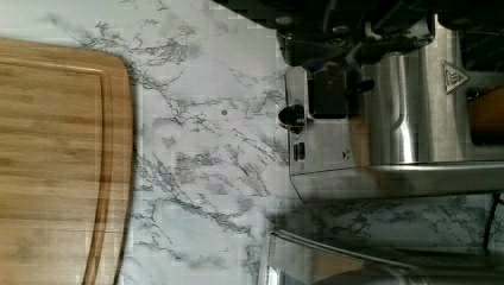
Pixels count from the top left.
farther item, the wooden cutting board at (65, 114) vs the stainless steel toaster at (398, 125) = The wooden cutting board
